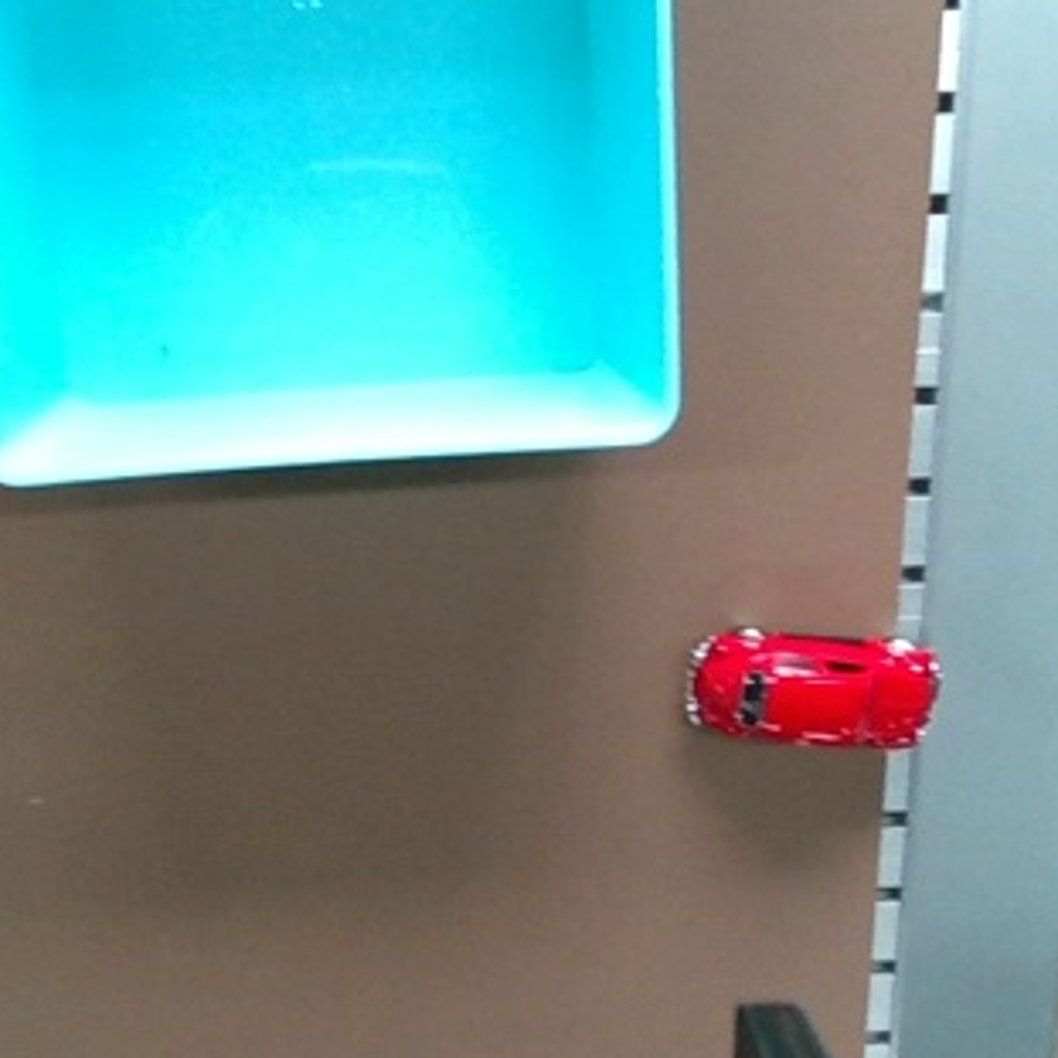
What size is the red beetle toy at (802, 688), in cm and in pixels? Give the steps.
Actual size ≈ 10.6 cm
Edges: (690, 681), (934, 698)
Size in the image = √((934 − 690)² + (698 − 681)²) = 245 px
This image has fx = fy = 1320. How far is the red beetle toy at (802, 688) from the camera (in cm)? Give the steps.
Depth = focal length × actual size ÷ size in the image = 1320 × 10.6 ÷ 245 = 57.1 cm
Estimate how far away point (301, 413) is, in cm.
51.0
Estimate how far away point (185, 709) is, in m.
0.583
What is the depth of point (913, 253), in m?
0.544
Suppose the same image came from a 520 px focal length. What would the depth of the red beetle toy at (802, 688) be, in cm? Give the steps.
Depth = focal length × actual size ÷ size in the image = 520 × 10.6 ÷ 245 = 22.5 cm
